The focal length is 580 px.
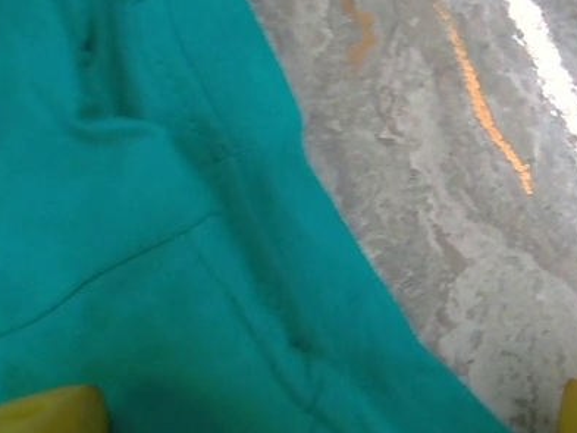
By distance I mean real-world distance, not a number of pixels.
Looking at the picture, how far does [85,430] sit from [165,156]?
5.0 centimetres

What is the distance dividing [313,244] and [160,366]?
3.6 centimetres

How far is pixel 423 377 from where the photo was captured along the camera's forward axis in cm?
10.5

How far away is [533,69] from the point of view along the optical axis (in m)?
0.106

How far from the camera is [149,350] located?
0.361 feet

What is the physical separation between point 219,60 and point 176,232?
0.035 m

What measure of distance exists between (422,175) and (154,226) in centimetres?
5.2

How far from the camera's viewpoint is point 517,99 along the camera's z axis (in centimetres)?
10.6

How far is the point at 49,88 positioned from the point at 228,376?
67 mm

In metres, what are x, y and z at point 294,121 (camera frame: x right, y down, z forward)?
(0.001, -0.019, 0.113)

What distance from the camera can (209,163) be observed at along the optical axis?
114mm

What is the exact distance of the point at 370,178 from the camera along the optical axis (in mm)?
110

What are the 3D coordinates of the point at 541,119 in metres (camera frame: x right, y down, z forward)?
(0.047, -0.018, 0.105)

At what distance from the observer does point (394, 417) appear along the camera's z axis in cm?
10.3

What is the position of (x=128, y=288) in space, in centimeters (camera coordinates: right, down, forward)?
(-3.0, 1.4, 11.2)

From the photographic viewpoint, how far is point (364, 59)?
111 mm

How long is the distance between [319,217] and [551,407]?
55 mm

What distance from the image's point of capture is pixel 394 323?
0.107 metres
